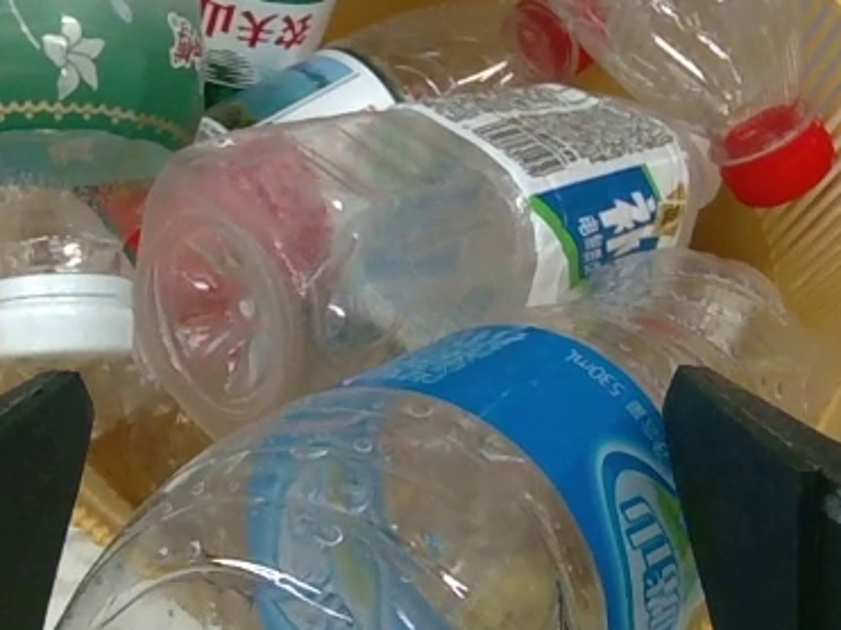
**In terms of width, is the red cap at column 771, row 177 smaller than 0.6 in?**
No

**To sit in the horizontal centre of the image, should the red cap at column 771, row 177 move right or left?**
Left

